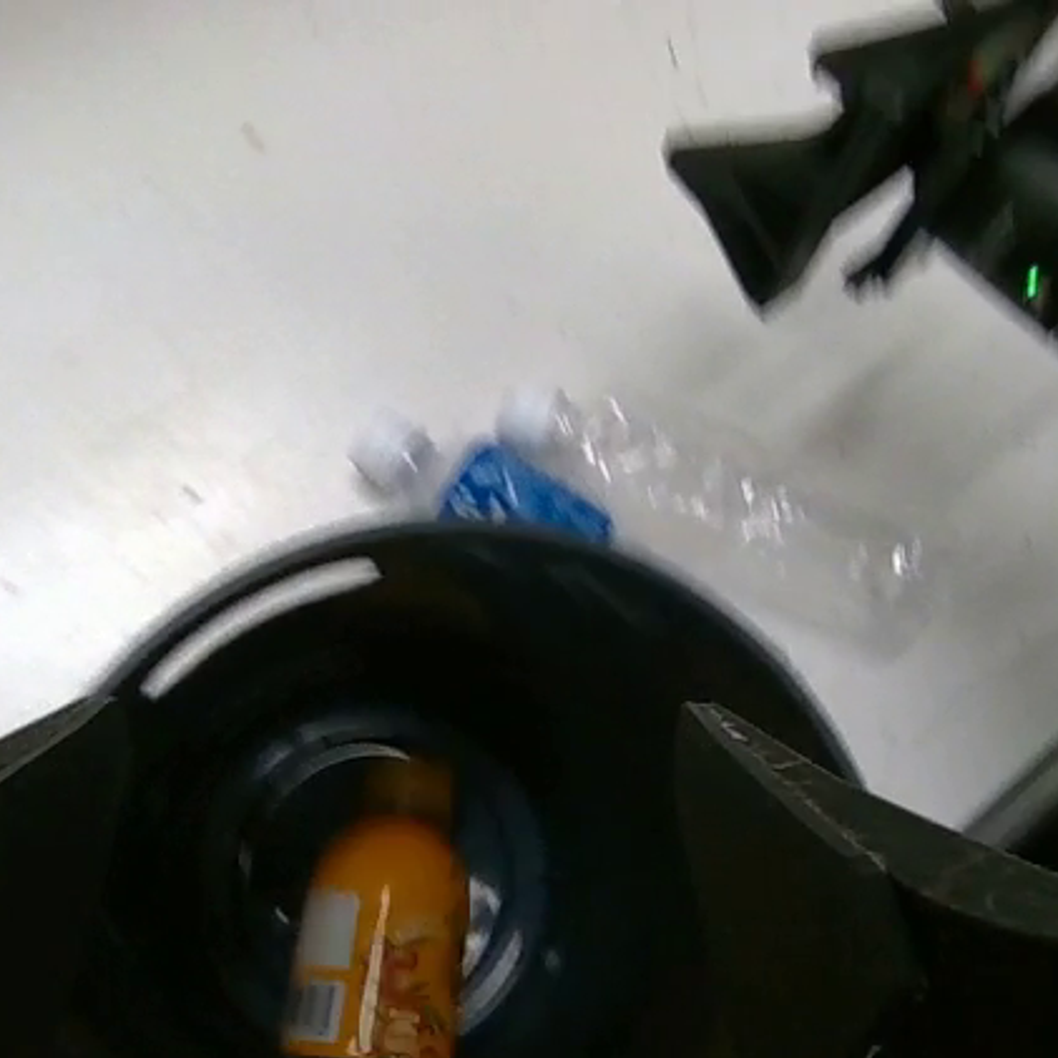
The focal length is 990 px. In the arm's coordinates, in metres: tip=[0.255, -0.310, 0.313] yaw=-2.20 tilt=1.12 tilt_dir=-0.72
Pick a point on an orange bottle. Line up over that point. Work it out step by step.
Orange bottle: at (375, 951)
Spot straight below the gripper: (316, 797)
Offset right in the image ≈ 0.019 m
Offset up in the image ≈ -0.053 m
Image right, in the arm's axes = (cos(yaw), sin(yaw)) = (cos(-2.20), sin(-2.20)) = (-0.589, -0.808)
Image up, in the arm's axes = (-sin(yaw), cos(yaw)) = (0.808, -0.589)
Move = offset right * image right + offset up * image up = 0.019 * (-0.589, -0.808) + (-0.053) * (0.808, -0.589) = (-0.054, 0.016) m
Goal = tip + move = (0.255, -0.310) + (-0.054, 0.016) = (0.201, -0.294) m
Distance to move = sqrt((-0.054)^2 + 0.016^2) = 0.056 m
Lined up already (within 0.02 m)? 0.056 >= 0.02, so no
